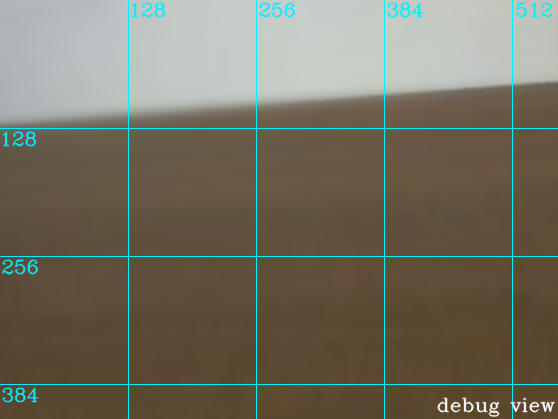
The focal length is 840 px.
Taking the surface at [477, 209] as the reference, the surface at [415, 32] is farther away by 14.0 cm.
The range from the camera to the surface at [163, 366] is 41.2 cm.
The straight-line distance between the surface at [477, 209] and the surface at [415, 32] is 19.2 cm.
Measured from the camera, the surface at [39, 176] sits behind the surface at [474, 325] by 24.8 cm.
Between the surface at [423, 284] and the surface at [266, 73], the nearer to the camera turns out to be the surface at [423, 284].
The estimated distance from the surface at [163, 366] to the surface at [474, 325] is 14.6 cm.
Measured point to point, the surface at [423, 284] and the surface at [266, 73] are 28.7 cm apart.
